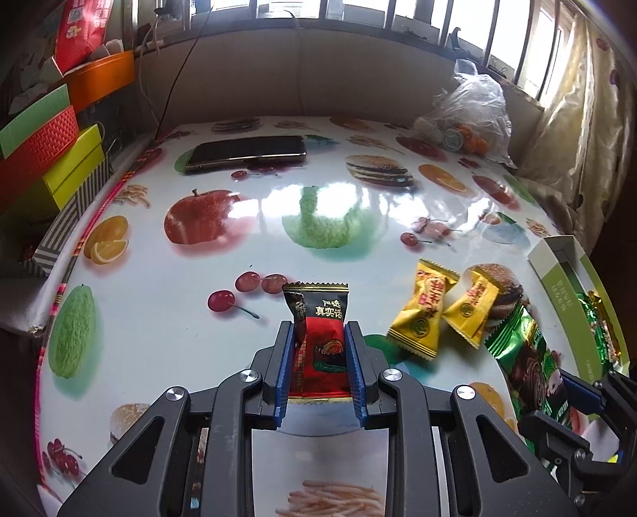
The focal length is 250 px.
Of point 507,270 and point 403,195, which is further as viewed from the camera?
point 403,195

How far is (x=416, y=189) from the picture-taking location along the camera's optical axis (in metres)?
0.281

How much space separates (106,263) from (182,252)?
0.293 feet

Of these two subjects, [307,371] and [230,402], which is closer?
[230,402]

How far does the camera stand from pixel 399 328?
0.152 meters

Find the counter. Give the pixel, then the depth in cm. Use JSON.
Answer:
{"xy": [167, 318], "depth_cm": 15.2}

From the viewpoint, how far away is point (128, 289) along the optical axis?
0.160 m

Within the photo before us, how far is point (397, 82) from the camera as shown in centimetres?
39.8

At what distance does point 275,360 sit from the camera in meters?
0.088

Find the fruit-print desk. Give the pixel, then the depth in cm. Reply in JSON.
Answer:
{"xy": [358, 247], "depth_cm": 20.9}

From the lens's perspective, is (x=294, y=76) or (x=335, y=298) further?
(x=294, y=76)

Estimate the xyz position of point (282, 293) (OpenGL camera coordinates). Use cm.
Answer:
(-2.5, -1.9, -17.5)

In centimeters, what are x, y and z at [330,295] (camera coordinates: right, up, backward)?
(0.7, -1.5, -12.8)

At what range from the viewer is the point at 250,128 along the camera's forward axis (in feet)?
1.194

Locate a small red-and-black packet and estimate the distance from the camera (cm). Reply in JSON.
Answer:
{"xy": [321, 350], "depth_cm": 10.9}

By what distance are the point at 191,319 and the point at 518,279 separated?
318 millimetres

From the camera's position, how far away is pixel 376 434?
4.68 inches

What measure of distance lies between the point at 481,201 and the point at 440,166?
9.3 centimetres

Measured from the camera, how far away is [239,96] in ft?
1.266

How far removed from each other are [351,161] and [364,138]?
102 millimetres
